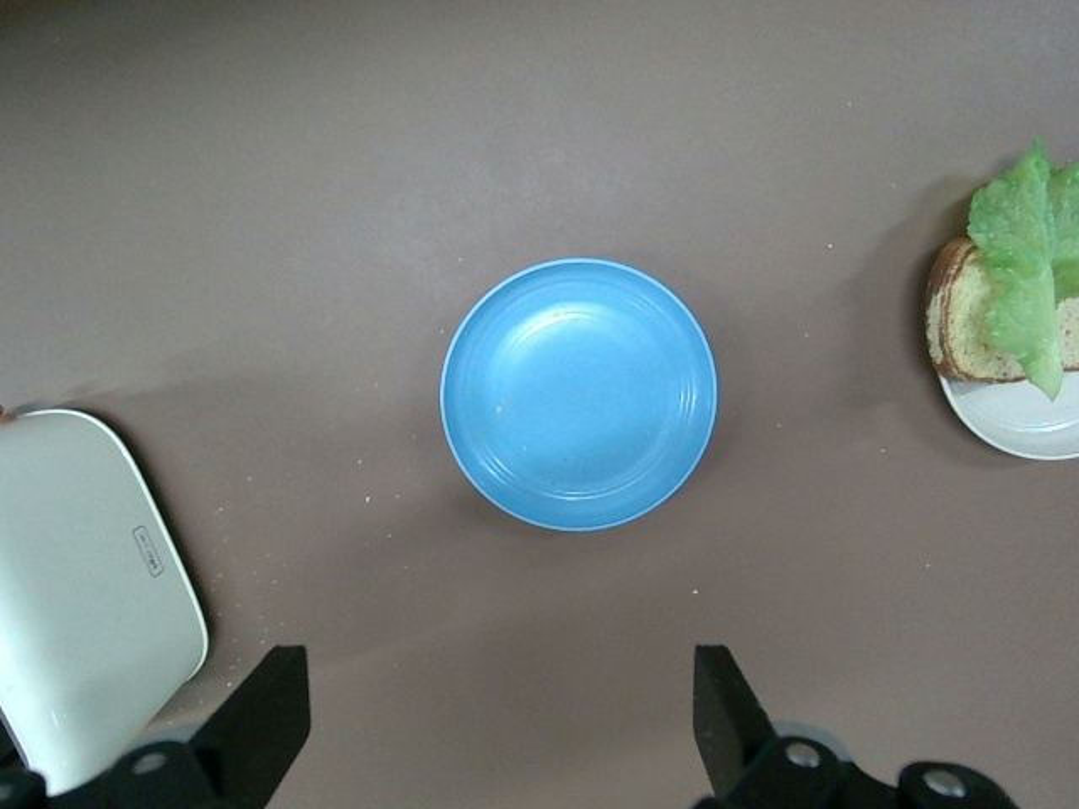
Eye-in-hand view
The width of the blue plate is 19.7 cm.
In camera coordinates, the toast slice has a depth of 43.5 cm.
